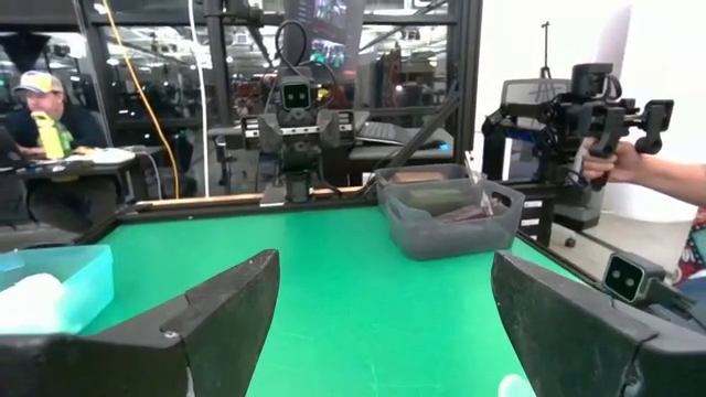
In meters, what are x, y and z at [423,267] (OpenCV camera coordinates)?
(0.096, 0.094, 0.513)

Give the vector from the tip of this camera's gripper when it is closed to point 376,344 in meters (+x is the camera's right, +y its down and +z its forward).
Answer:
(0.011, 0.127, 0.255)

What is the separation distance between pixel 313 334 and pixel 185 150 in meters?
3.202

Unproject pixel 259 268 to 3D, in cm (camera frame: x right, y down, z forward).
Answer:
(-2.4, 1.6, 8.8)

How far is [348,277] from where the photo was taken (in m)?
0.495

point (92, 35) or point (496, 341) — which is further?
point (92, 35)

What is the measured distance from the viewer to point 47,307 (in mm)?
345

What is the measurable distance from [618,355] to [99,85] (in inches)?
148.81

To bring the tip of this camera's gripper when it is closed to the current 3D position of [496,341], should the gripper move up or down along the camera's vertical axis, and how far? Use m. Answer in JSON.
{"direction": "down", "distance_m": 0.124}

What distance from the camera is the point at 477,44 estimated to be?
0.709m

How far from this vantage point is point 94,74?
2.942m

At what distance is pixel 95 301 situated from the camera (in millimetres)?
405

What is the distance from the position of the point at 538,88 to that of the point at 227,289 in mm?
2865

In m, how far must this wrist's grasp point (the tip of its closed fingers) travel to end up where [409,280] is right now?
0.387

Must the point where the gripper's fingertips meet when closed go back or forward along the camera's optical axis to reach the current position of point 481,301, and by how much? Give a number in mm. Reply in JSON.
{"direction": "forward", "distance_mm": 321}

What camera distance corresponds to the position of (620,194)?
2.869 meters

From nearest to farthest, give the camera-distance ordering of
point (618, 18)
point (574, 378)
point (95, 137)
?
point (574, 378) < point (95, 137) < point (618, 18)

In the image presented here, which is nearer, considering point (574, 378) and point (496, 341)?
point (574, 378)

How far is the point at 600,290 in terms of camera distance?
440 millimetres

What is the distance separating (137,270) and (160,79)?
3.238 m

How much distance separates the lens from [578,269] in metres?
0.488

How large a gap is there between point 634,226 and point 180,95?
12.978 feet

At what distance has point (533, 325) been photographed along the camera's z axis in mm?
85

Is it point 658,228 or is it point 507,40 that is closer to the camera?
point 658,228

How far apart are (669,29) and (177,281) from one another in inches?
138.50

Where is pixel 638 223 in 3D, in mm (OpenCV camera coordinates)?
(2229, 168, 2791)

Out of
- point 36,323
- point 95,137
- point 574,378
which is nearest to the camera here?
point 574,378
